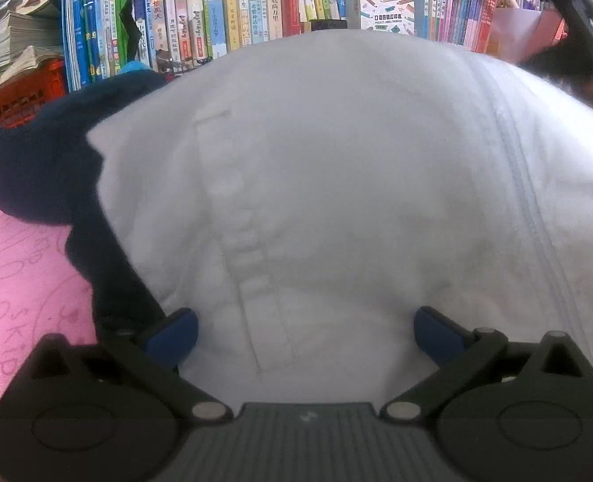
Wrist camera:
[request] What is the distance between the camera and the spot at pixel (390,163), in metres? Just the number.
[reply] 0.131
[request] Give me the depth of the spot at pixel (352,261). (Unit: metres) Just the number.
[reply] 0.131
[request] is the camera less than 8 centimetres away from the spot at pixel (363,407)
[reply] Yes
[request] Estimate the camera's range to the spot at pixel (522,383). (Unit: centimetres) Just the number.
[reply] 5.7
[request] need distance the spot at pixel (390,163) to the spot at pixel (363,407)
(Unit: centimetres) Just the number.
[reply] 10.1
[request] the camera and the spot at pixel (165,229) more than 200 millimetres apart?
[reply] No
